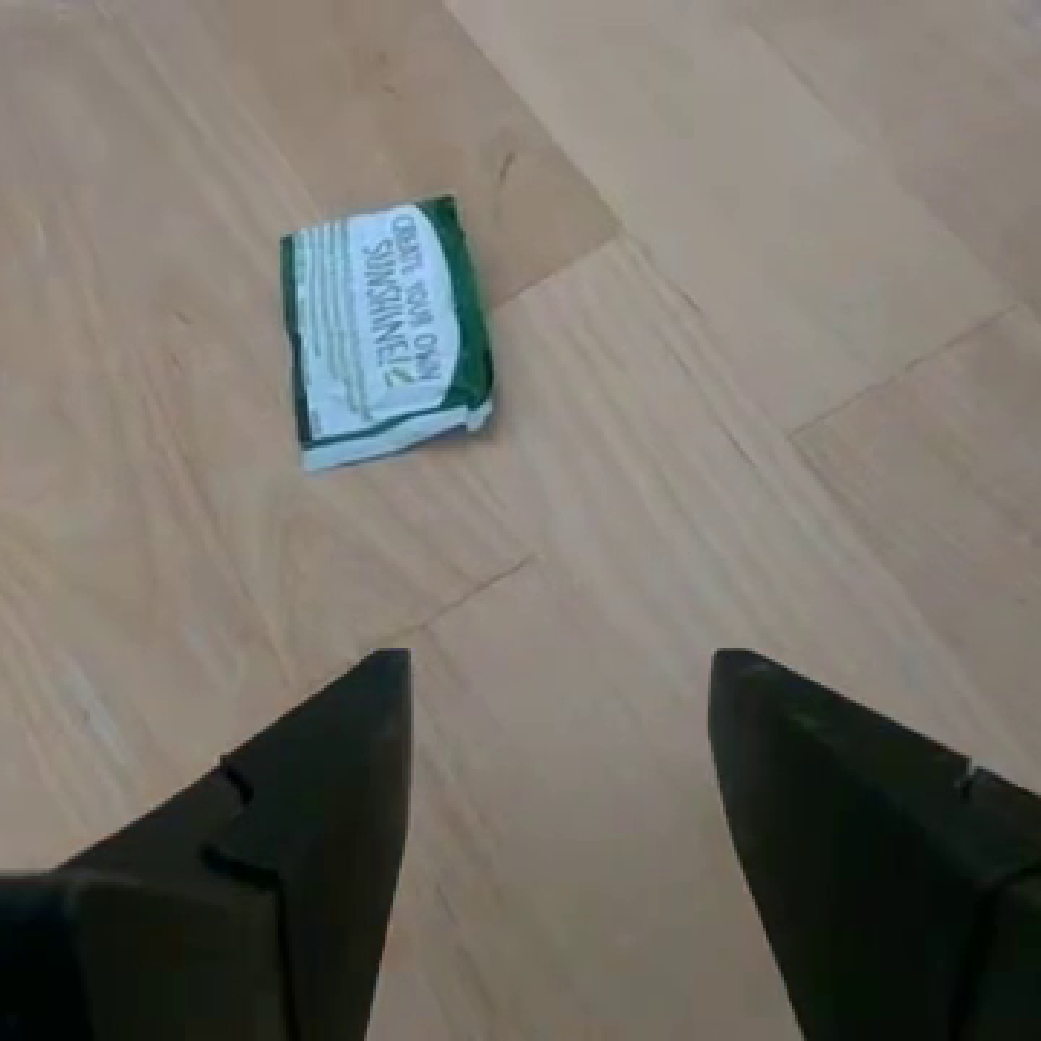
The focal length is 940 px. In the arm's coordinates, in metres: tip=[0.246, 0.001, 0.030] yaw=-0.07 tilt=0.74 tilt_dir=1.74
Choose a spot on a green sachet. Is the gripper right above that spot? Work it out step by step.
Green sachet: pixel (383, 333)
Spot straight below the gripper: (589, 739)
Error right in the picture: about -0.034 m
Error up in the picture: about 0.074 m
Picture right, in the arm's axes = (cos(yaw), sin(yaw)) = (cos(-0.07), sin(-0.07)) = (0.998, -0.070)
Picture up, in the arm's axes = (-sin(yaw), cos(yaw)) = (0.070, 0.998)
Move = error right * picture right + error up * picture up = -0.034 * (0.998, -0.070) + 0.074 * (0.070, 0.998) = (-0.029, 0.076) m
Goal = tip + move = (0.246, 0.001) + (-0.029, 0.076) = (0.217, 0.077) m
Distance to move = sqrt((-0.029)^2 + 0.076^2) = 0.081 m
Lined up (within 0.02 m)? 0.081 >= 0.02, so no
